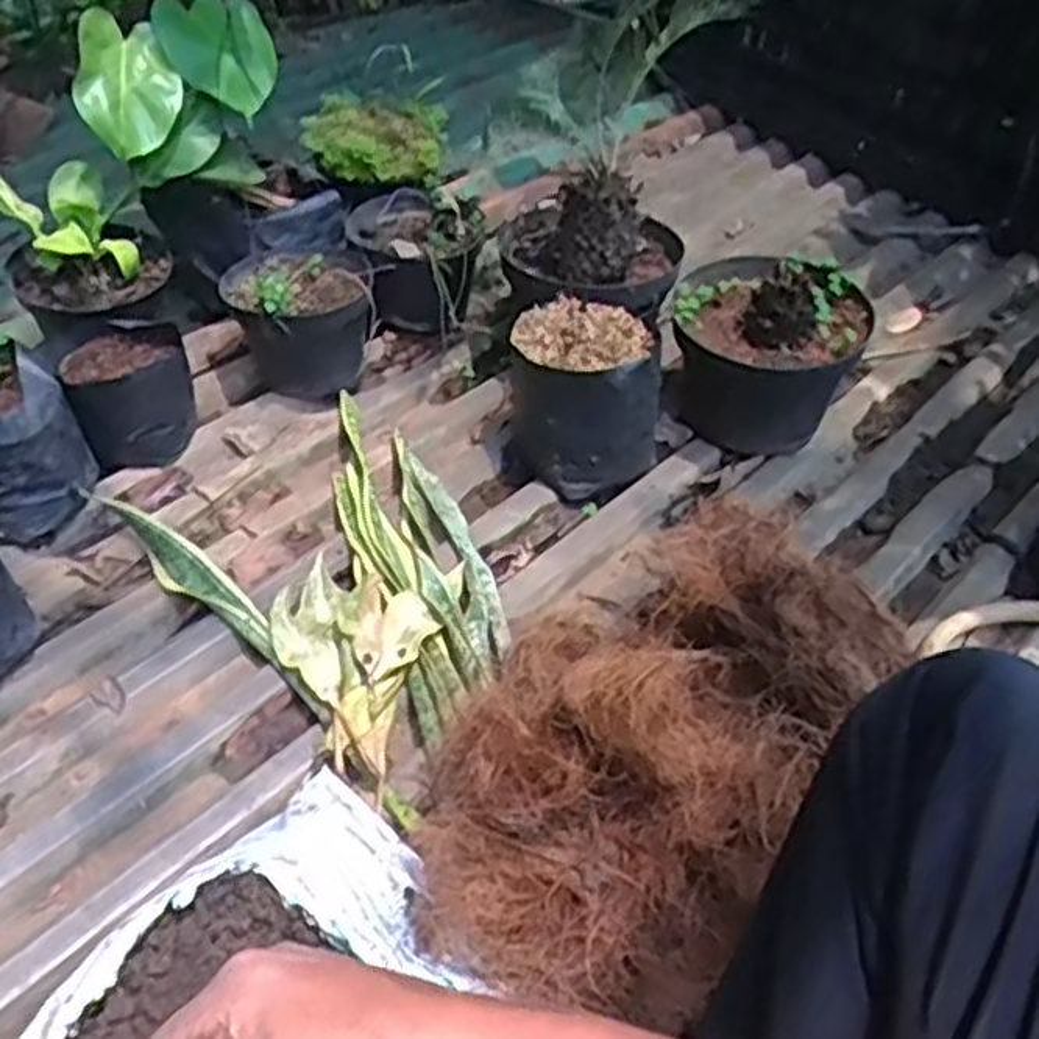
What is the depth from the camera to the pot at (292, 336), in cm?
123.2
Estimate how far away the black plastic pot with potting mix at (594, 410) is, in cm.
112.2
